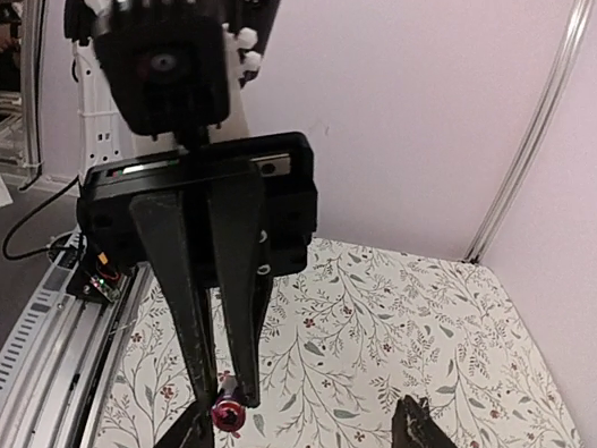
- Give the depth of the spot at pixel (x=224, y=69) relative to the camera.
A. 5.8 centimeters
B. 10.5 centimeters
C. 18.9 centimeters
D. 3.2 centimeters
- B. 10.5 centimeters
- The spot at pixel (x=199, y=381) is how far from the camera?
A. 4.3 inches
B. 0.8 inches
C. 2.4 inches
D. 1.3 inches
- A. 4.3 inches
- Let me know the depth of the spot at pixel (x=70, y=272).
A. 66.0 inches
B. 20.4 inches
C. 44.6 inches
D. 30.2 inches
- B. 20.4 inches
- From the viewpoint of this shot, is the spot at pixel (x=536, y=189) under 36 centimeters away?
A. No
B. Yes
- A. No
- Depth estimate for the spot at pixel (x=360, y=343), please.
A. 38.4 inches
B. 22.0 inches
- B. 22.0 inches
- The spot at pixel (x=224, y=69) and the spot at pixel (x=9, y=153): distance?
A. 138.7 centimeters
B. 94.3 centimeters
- B. 94.3 centimeters
